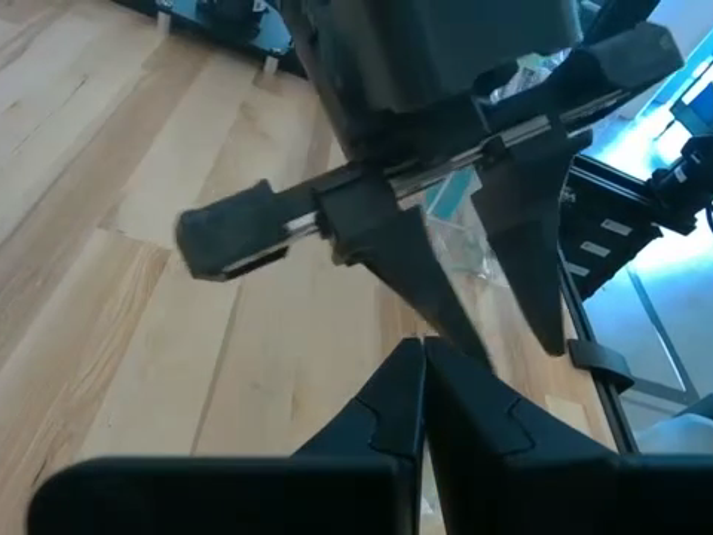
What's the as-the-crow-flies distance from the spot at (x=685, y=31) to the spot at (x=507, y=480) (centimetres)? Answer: 454.1 centimeters
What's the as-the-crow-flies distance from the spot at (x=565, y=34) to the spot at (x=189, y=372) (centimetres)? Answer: 22.3 centimeters
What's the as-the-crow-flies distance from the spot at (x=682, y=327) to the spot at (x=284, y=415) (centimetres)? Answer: 251.6 centimeters
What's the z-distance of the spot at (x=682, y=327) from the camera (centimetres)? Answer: 219.2 centimeters
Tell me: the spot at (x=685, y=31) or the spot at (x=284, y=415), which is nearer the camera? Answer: The spot at (x=284, y=415)
